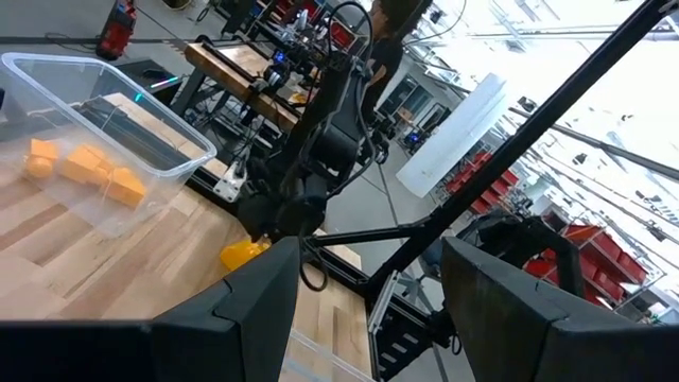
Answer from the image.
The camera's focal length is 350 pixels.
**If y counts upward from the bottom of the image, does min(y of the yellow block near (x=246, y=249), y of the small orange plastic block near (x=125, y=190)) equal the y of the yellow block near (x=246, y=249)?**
yes

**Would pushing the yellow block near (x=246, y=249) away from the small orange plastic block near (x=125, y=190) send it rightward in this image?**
yes

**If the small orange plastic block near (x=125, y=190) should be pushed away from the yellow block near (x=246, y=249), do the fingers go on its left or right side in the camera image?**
right

